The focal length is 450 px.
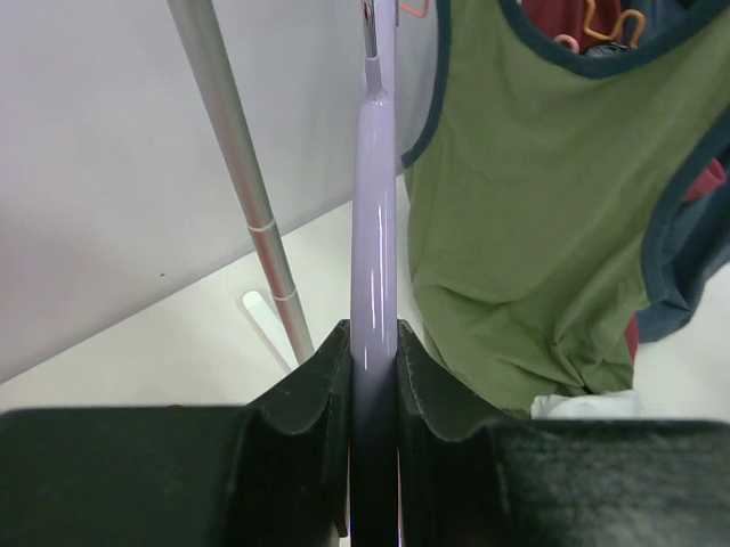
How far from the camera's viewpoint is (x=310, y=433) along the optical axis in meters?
0.059

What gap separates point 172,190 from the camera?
60.2cm

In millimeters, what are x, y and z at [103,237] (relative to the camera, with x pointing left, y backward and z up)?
(358, -590, 49)

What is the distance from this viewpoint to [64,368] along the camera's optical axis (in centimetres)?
66.1

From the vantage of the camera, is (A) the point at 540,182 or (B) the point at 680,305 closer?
(A) the point at 540,182

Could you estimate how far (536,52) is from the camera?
14.87 inches

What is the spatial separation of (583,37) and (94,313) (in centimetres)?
72.7

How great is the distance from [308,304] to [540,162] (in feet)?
1.318

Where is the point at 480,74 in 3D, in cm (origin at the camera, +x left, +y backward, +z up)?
(-10.7, -42.9, 19.4)

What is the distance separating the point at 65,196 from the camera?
52.4cm

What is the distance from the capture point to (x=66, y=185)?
0.515 metres

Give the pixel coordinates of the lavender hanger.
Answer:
(374, 228)

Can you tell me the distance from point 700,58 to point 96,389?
778 mm

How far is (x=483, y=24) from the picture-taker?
15.66 inches

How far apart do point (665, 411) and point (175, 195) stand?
714 millimetres

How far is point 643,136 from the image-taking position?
35.5 centimetres

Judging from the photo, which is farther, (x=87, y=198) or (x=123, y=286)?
(x=123, y=286)
